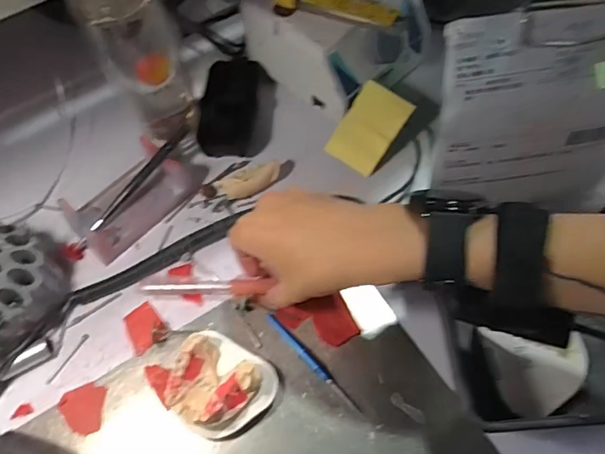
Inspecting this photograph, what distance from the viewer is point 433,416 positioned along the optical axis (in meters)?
0.35

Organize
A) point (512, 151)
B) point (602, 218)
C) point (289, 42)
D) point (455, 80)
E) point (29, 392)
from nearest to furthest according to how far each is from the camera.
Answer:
point (602, 218) < point (455, 80) < point (512, 151) < point (29, 392) < point (289, 42)

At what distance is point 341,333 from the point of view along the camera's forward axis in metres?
0.38

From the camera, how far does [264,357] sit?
0.38 meters

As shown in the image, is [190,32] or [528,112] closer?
[528,112]

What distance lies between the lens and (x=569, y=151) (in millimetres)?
334

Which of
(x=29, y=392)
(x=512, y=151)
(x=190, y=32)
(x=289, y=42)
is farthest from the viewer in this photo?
(x=190, y=32)

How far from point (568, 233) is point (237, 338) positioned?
242 mm

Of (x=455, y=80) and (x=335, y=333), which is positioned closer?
(x=455, y=80)

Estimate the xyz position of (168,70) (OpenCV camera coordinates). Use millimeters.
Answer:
(-112, -130, 415)

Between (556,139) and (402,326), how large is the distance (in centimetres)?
17.3

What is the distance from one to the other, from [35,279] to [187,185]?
14.5 cm

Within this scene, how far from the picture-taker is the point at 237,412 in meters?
0.35

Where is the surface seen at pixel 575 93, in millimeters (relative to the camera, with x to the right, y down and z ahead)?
(165, -81, 299)

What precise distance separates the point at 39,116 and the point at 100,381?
1.072 feet

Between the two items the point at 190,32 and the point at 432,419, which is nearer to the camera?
the point at 432,419

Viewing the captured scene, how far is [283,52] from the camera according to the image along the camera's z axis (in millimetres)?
465

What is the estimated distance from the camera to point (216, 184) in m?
0.45

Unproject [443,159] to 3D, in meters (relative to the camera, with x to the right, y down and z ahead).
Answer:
(0.096, -0.046, 0.336)

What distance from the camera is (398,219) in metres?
0.29

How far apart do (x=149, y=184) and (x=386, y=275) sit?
0.26 m

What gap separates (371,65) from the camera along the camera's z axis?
450 millimetres

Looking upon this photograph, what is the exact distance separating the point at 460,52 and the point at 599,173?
0.16m
